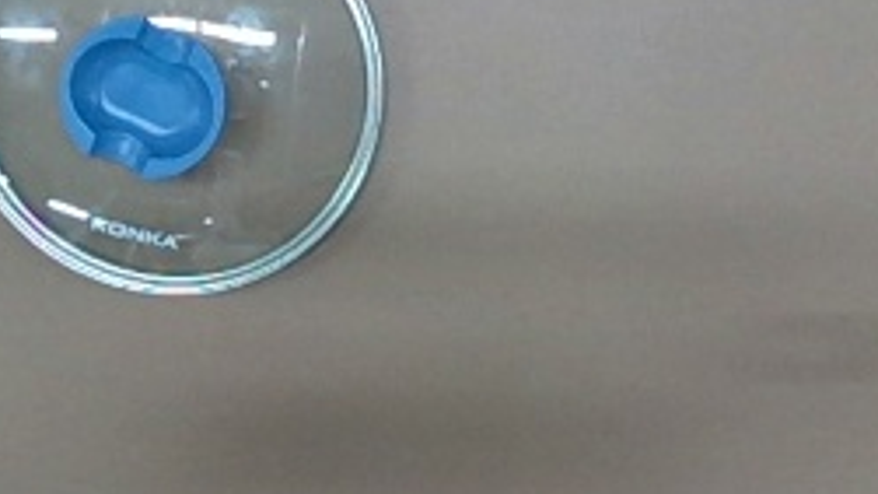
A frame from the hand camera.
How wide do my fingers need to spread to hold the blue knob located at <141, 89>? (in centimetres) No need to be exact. I'd estimate 6 centimetres.
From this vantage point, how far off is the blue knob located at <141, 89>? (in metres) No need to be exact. Depth: 0.50 metres.
